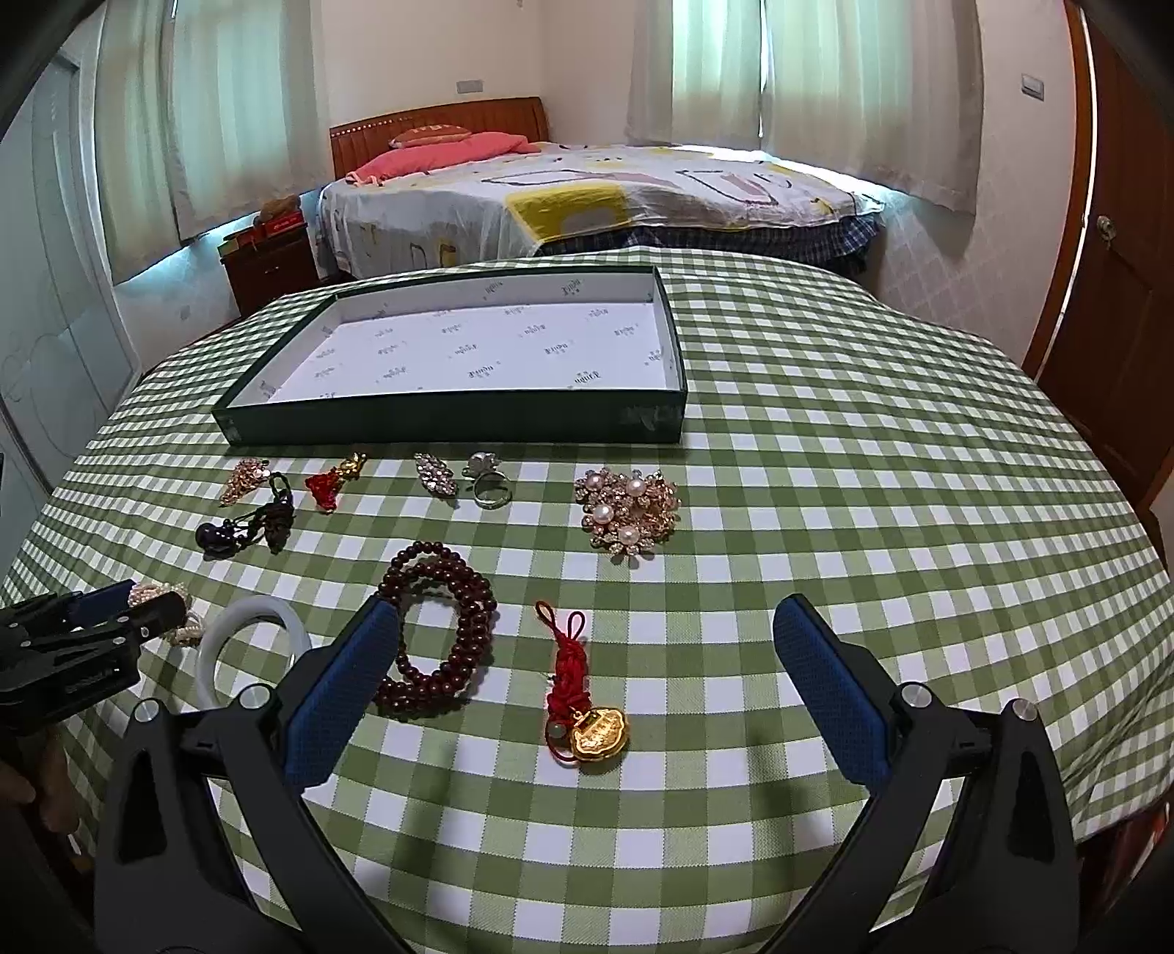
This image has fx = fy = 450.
The pearl flower brooch located at (629, 514) less wide than 3 inches? Answer: yes
Tell me how far into the scene the pearl flower brooch located at (629, 514) sits, measured from the camera. Round it. Answer: 8 inches from the camera.
Range to the gold pendant located at (601, 730)? Round it. Answer: Its depth is about 5 inches.
